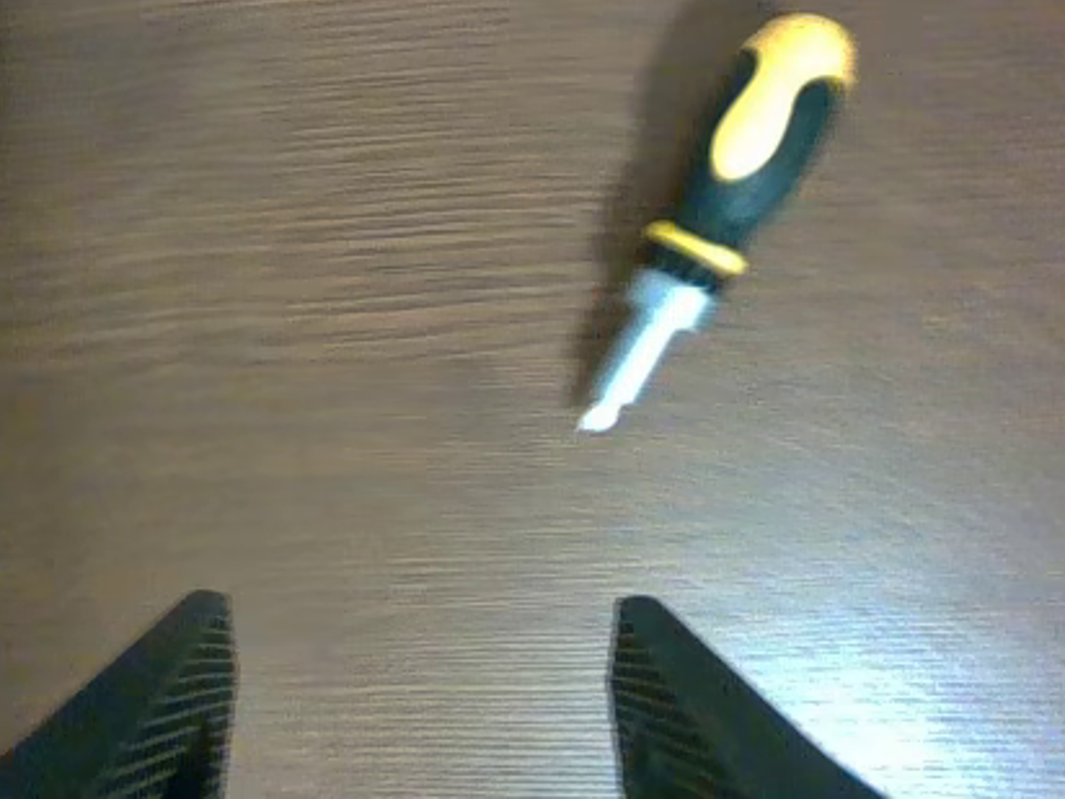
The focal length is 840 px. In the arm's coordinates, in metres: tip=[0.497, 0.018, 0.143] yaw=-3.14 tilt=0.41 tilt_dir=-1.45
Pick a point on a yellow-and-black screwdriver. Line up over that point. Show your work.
Yellow-and-black screwdriver: pixel (725, 205)
Going straight down, the gripper lands at: (446, 440)
Gap right in the image ~ 0.072 m
Gap up in the image ~ 0.066 m
Image right, in the arm's axes = (cos(yaw), sin(yaw)) = (cos(-3.14), sin(-3.14)) = (-1.000, -0.002)
Image up, in the arm's axes = (-sin(yaw), cos(yaw)) = (0.002, -1.000)
Move = gap right * image right + gap up * image up = 0.072 * (-1.000, -0.002) + 0.066 * (0.002, -1.000) = (-0.072, -0.066) m
Goal = tip + move = (0.497, 0.018) + (-0.072, -0.066) = (0.425, -0.048) m
Length of the move = sqrt((-0.072)**2 + (-0.066)**2) = 0.098 m
Lined up already (within 0.02 m)? 0.098 >= 0.02, so no
